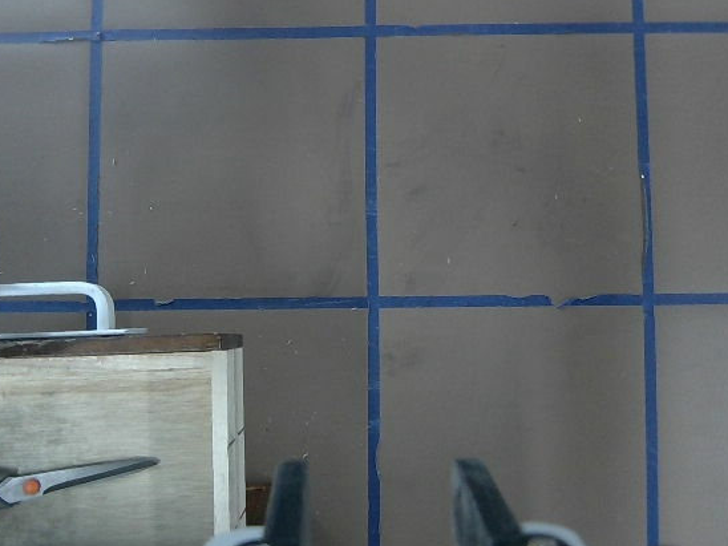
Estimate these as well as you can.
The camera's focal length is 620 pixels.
To get my fingers lined up with the scissors at (25, 488), which way and how far do I move sideways?
[a] right by 19.5 centimeters
[b] left by 19.5 centimeters
Answer: b
Looking down the gripper's axis, how far ahead of the tips is the scissors at (25, 488)?
[a] 19.2 centimeters
[b] 11.2 centimeters
Answer: a
